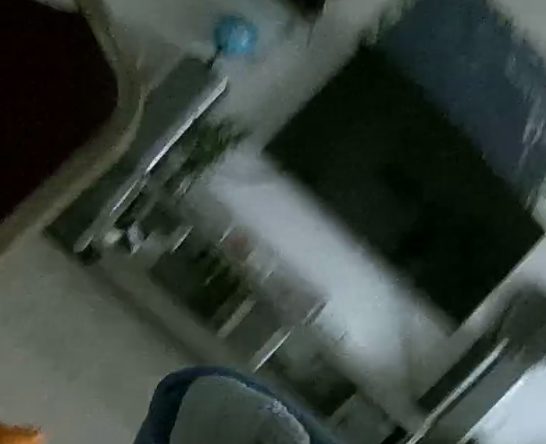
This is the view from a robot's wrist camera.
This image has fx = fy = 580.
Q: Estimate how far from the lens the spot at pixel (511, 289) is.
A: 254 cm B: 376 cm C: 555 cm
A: A
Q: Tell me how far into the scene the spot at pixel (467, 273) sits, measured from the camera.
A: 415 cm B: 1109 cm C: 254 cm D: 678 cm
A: C
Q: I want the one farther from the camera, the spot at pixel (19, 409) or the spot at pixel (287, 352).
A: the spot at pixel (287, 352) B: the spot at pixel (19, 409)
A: A
